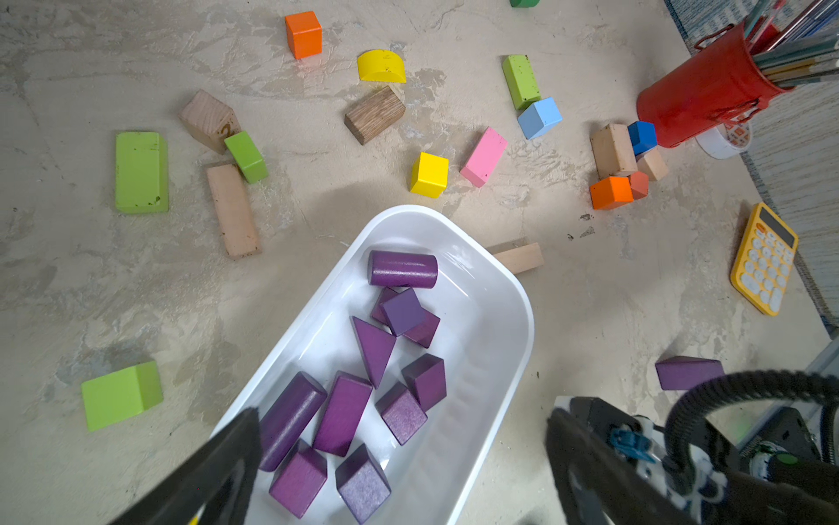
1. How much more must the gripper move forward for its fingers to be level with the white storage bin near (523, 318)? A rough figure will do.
About 5 inches
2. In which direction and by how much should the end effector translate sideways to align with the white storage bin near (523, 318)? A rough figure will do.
Right: 4 inches
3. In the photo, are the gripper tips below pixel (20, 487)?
No
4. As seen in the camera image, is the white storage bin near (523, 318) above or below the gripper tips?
Above
